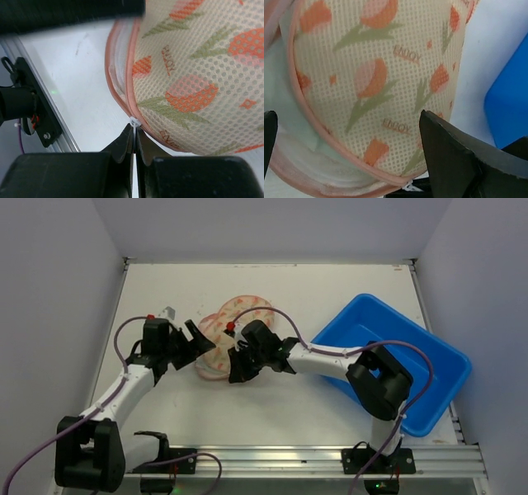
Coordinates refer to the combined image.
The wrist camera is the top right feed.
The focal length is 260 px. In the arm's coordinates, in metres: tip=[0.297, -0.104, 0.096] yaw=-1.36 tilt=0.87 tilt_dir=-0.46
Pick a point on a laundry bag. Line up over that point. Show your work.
Laundry bag: pixel (389, 40)
Spot straight below the gripper: (331, 103)
Offset right in the picture: about 0.040 m
Offset up in the picture: about 0.038 m
Picture right, in the arm's axes = (cos(yaw), sin(yaw)) = (cos(-1.36), sin(-1.36)) = (0.209, -0.978)
Picture up, in the arm's axes = (-sin(yaw), cos(yaw)) = (0.978, 0.209)
Move = offset right * picture right + offset up * picture up = 0.040 * (0.209, -0.978) + 0.038 * (0.978, 0.209) = (0.046, -0.031) m
Goal = tip + move = (0.297, -0.104) + (0.046, -0.031) = (0.343, -0.135) m
Distance to move = sqrt(0.046^2 + (-0.031)^2) = 0.055 m
Lined up to begin with (within 0.02 m)? 0.055 >= 0.02, so no
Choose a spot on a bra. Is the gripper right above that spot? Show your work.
Bra: pixel (301, 169)
Spot straight below the gripper: (331, 103)
Offset right in the picture: about -0.011 m
Offset up in the picture: about -0.053 m
Picture right, in the arm's axes = (cos(yaw), sin(yaw)) = (cos(-1.36), sin(-1.36)) = (0.209, -0.978)
Picture up, in the arm's axes = (-sin(yaw), cos(yaw)) = (0.978, 0.209)
Move = offset right * picture right + offset up * picture up = -0.011 * (0.209, -0.978) + (-0.053) * (0.978, 0.209) = (-0.054, 0.000) m
Goal = tip + move = (0.297, -0.104) + (-0.054, 0.000) = (0.243, -0.104) m
Distance to move = sqrt((-0.054)^2 + 0.000^2) = 0.054 m
Lined up (within 0.02 m)? 0.054 >= 0.02, so no
